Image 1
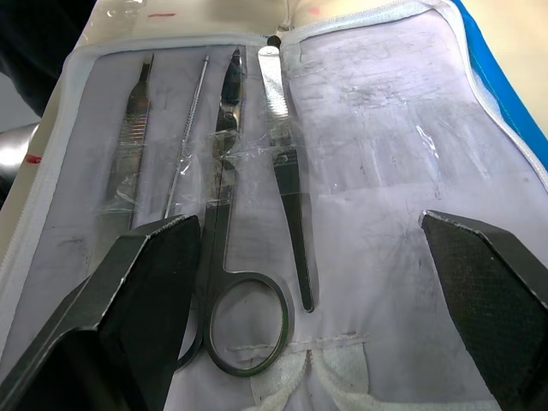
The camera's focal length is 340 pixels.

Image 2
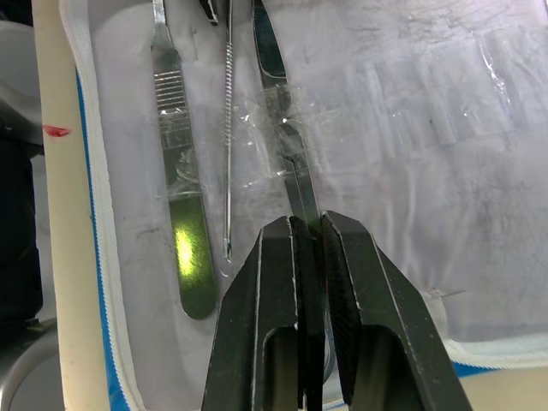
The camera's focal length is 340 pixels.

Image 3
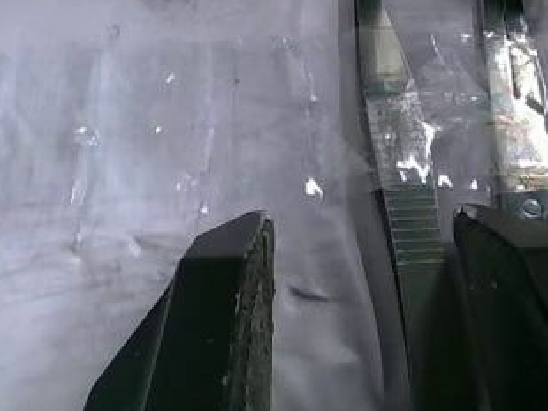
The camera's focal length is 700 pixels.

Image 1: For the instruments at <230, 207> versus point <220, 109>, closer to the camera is the instruments at <230, 207>.
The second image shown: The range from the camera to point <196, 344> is 9.9 cm.
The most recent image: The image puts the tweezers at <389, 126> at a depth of 11.7 cm.
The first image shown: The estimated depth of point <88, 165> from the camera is 12.1 cm.
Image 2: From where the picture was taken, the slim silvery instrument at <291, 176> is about 10.6 cm away.
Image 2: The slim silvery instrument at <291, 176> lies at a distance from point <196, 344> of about 5.7 cm.
